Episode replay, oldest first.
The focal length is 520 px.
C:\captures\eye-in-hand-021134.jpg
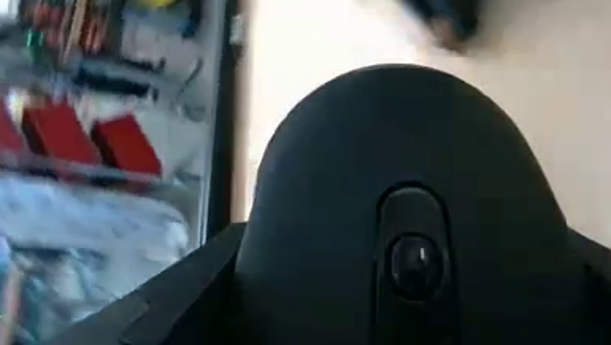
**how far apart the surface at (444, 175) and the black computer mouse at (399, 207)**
0.9 cm

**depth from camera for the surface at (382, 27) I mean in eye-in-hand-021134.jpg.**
29.7 cm

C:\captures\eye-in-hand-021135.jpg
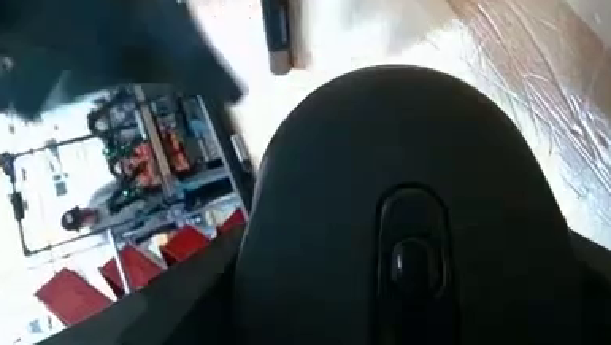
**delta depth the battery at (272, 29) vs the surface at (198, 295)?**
20.6 cm

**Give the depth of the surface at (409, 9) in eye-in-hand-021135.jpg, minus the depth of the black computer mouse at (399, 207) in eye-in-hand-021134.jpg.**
7.9 cm

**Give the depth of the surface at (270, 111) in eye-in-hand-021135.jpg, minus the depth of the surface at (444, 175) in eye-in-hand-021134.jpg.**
29.1 cm

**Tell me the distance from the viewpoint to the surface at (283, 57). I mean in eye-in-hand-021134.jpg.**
42.7 cm

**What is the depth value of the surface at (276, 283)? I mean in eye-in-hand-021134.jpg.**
7.7 cm

